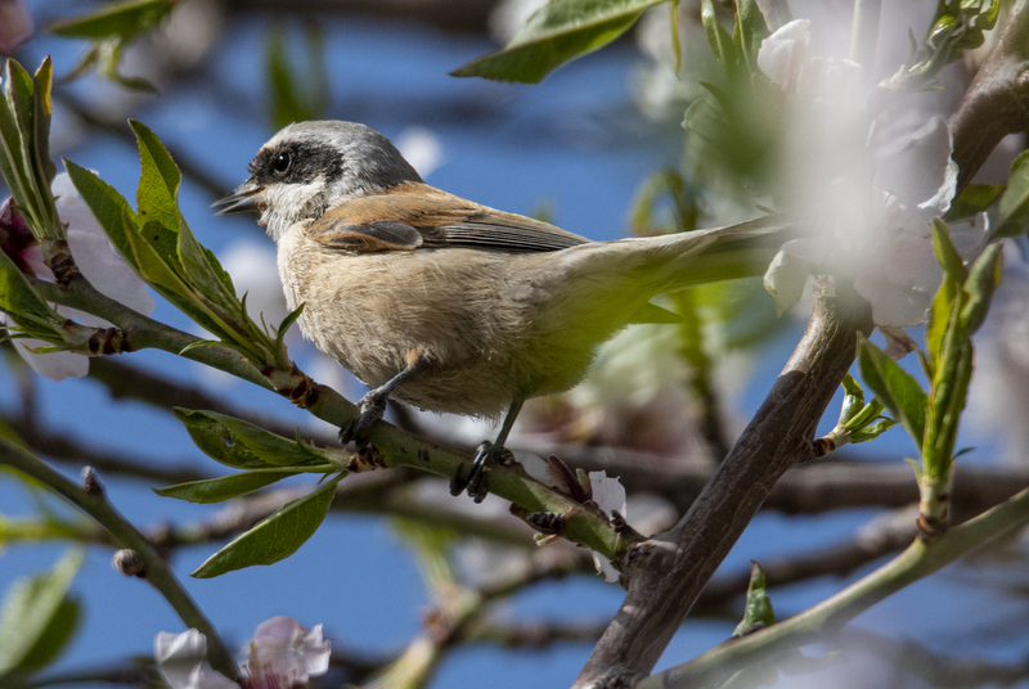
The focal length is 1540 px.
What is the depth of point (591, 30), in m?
0.231
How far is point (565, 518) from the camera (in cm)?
21.7
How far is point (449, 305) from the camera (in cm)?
31.4
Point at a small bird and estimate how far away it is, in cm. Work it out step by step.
Position in the image: (458, 279)
Opposite edges: (219, 210), (763, 268)
Size in pixels = √((763 - 219)² + (268 - 210)²) = 547 px
True size ≈ 11.3 cm
Depth = focal length × true size / size in pixels = 1540 × 11.3 / 547 = 31.8 cm
